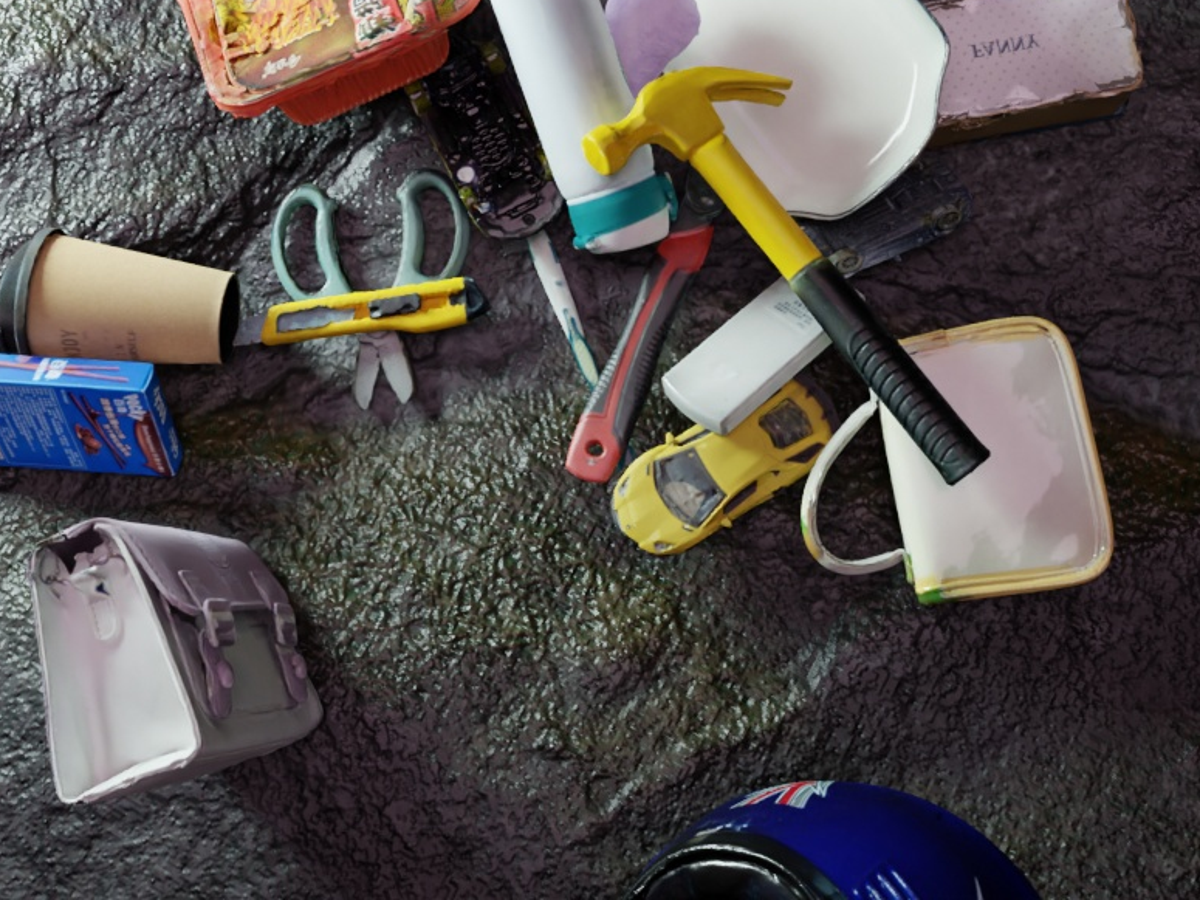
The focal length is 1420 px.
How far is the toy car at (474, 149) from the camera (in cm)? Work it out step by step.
Edges: (452, 39), (543, 229)
True size parallel to the image plane ~ 14.1 cm
Apparent size = sqrt((543 - 452)**2 + (229 - 39)**2) = 211 px
Depth = focal length * true size / apparent size = 1420 * 14.1 / 211 = 94.9 cm
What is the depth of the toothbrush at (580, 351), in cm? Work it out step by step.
Edges: (547, 233), (590, 481)
True size parallel to the image plane ~ 16.5 cm
Apparent size = sqrt((590 - 547)**2 + (481 - 233)**2) = 252 px
Depth = focal length * true size / apparent size = 1420 * 16.5 / 252 = 93.0 cm
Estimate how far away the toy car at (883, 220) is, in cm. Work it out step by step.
Edges: (823, 254), (960, 184)
True size parallel to the image plane ~ 9.9 cm
Apparent size = sqrt((960 - 823)**2 + (254 - 184)**2) = 154 px
Depth = focal length * true size / apparent size = 1420 * 9.9 / 154 = 91.3 cm
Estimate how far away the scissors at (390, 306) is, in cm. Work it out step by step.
Edges: (407, 176), (407, 402)
True size parallel to the image plane ~ 15.2 cm
Apparent size = 402 - 176 = 226 px
Depth = focal length * true size / apparent size = 1420 * 15.2 / 226 = 95.5 cm
